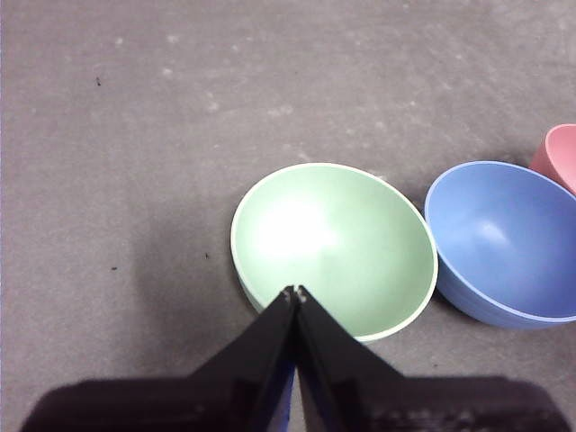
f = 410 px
In this image, the depth of the blue bowl at <500, 239> is roughly 39 centimeters.
The z-distance from the camera to the green bowl at <334, 247> is 37 centimeters.
From the viewpoint of this photo, the surface at <389, 160> is 46 centimeters away.
The surface at <310, 245> appears at a camera distance of 37 centimeters.
